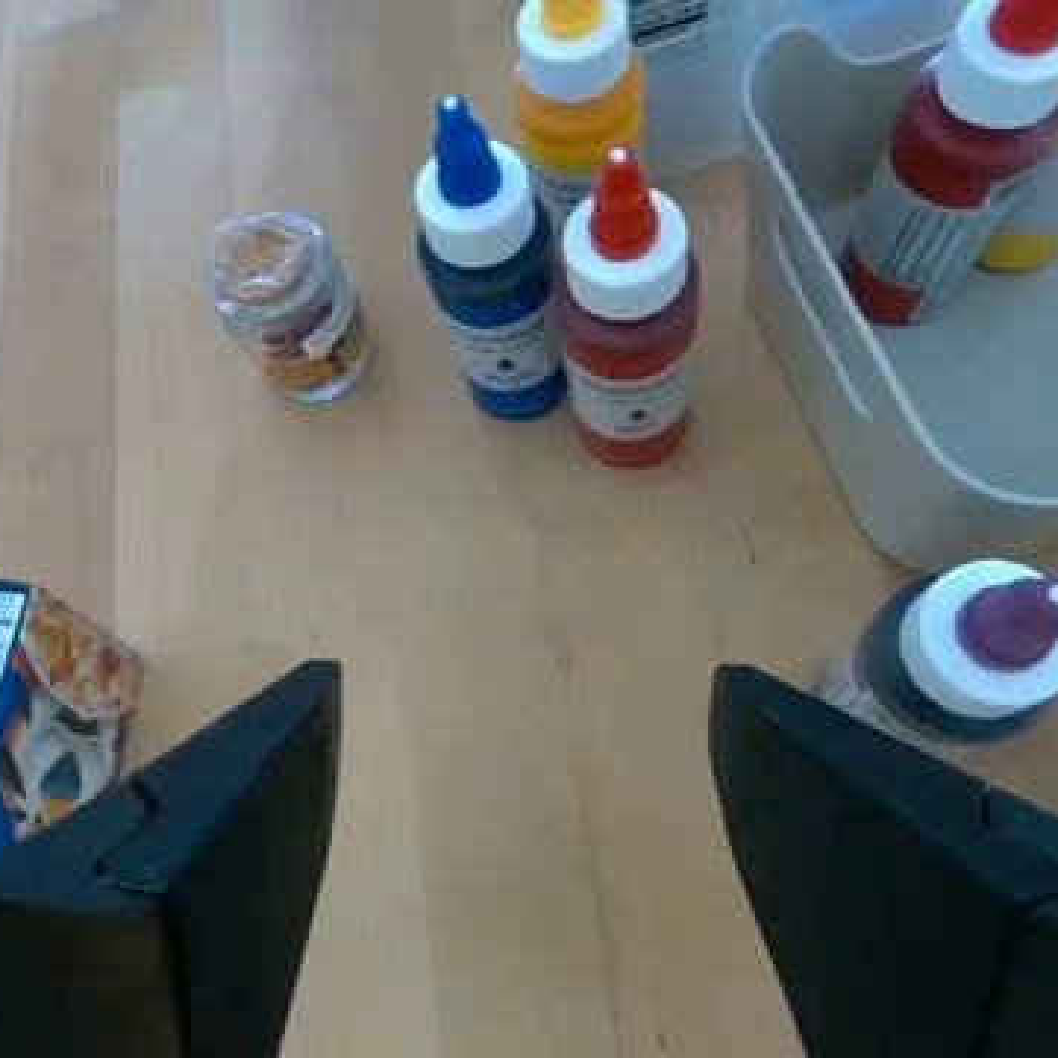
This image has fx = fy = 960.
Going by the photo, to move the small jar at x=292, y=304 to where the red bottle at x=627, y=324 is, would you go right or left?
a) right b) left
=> a) right
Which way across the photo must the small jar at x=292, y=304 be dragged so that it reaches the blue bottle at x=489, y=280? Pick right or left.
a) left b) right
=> b) right
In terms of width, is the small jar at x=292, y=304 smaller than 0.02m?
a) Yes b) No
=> b) No
